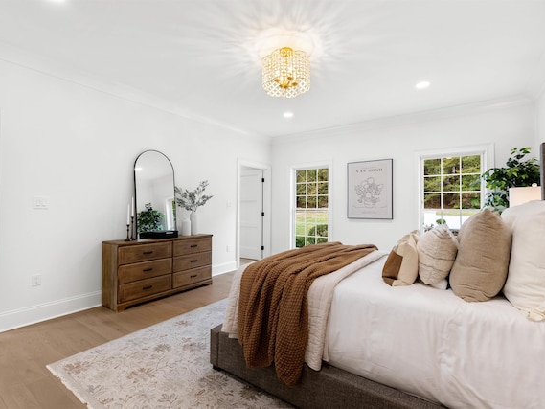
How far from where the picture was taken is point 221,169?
4.97m

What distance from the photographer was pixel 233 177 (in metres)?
5.20

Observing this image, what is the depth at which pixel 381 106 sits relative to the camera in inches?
166

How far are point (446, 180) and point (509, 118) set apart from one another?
1058 millimetres

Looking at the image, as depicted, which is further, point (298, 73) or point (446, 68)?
point (446, 68)

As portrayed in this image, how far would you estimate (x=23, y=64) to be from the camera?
8.97 ft

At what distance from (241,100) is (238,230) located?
2339mm

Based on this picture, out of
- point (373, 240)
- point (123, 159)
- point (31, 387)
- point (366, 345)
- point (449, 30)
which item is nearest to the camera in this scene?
point (366, 345)

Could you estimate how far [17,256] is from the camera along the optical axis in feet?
8.89

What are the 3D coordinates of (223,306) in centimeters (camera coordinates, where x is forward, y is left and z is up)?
(335, 57, -117)

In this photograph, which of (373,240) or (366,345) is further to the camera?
(373,240)

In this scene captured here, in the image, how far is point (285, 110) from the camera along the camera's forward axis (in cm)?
439

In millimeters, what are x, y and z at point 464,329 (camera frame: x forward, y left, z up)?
(1277, -824, -537)

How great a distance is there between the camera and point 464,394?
1.25 m

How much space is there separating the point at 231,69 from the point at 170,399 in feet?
9.63

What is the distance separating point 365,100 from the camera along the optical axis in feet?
13.0

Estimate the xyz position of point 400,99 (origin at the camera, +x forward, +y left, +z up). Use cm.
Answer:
(392, -170, 140)

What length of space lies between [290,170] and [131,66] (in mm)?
3453

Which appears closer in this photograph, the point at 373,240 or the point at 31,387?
the point at 31,387

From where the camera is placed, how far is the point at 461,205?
4308 mm

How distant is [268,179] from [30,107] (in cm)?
403

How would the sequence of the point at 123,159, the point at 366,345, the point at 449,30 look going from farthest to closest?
the point at 123,159
the point at 449,30
the point at 366,345

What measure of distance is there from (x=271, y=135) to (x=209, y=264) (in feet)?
9.62
